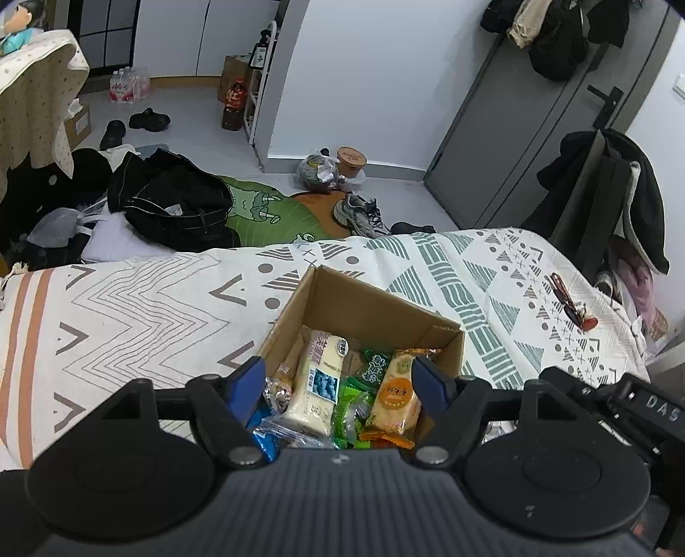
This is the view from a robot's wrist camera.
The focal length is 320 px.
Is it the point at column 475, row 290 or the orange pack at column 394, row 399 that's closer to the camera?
orange pack at column 394, row 399

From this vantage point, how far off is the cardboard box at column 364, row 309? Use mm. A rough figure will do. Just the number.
297

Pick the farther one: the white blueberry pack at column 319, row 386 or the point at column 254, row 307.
point at column 254, row 307

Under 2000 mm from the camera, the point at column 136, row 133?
yes

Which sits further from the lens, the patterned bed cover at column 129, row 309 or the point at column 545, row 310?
point at column 545, row 310

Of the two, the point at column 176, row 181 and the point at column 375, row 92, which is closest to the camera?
point at column 176, row 181

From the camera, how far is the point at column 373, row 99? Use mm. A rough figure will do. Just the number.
1202

